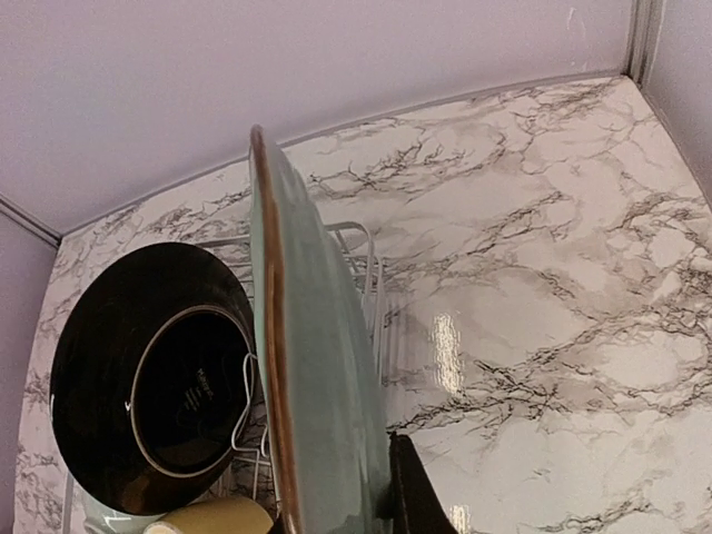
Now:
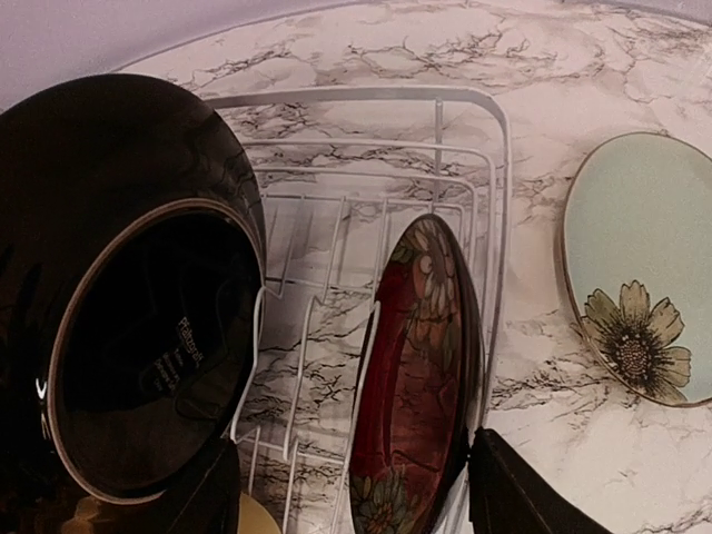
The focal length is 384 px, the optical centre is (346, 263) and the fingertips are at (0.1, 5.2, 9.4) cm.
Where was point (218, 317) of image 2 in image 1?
[224, 374]
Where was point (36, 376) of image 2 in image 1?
[125, 400]
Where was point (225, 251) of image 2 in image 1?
[224, 334]
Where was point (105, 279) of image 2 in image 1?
[154, 354]
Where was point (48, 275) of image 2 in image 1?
[127, 356]
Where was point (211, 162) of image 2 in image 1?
[210, 284]
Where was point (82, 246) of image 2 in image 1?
[142, 340]
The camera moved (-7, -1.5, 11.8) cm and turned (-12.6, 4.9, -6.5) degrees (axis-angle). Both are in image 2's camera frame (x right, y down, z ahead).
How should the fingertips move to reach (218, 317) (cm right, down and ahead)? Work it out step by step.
Match in image 1: (224, 374)
Lens distortion: too large to triangulate
Depth ≈ 16.9 cm
Right of the camera ≈ -5.9 cm
Down from the camera ≈ 2.5 cm
From the fingertips = (right, down, depth) − fingertips = (-5.9, 2.5, 16.9) − (0.1, 5.2, 9.4) = (-6.0, -2.7, 7.5) cm
Is that point where the fingertips would close? no
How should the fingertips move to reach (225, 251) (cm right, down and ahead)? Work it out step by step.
Match in image 1: (224, 334)
Lens distortion: too large to triangulate
Depth ≈ 16.1 cm
Right of the camera ≈ -5.3 cm
Down from the camera ≈ -0.5 cm
From the fingertips = (right, down, depth) − fingertips = (-5.3, -0.5, 16.1) − (0.1, 5.2, 9.4) = (-5.4, -5.7, 6.7) cm
Is that point where the fingertips would close? no
